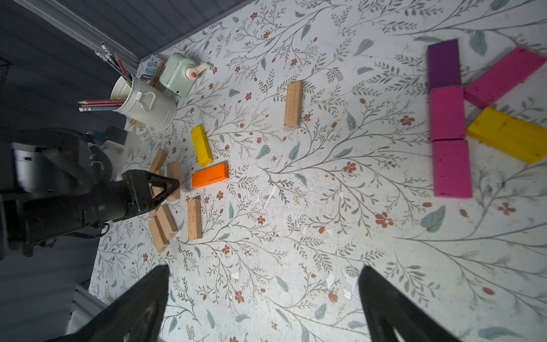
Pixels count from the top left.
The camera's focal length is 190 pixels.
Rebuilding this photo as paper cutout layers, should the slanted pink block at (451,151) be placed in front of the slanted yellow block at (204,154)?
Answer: yes
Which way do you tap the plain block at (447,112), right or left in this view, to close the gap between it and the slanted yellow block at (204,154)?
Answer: left
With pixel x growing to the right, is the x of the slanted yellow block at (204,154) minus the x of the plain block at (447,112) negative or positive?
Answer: negative
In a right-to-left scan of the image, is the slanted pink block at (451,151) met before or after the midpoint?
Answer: before
